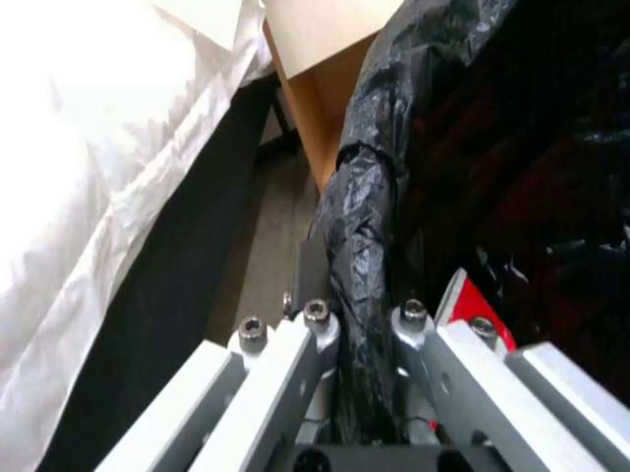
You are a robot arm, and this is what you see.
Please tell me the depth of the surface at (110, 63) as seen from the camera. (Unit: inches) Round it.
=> Approx. 12 inches.
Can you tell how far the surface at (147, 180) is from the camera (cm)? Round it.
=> Approx. 34 centimetres.
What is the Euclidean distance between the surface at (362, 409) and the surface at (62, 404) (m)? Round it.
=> Approx. 0.23 metres.
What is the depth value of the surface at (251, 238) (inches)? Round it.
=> Approx. 37 inches.
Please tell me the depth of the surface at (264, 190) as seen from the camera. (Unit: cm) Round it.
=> Approx. 108 centimetres.
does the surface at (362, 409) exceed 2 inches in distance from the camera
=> Yes.
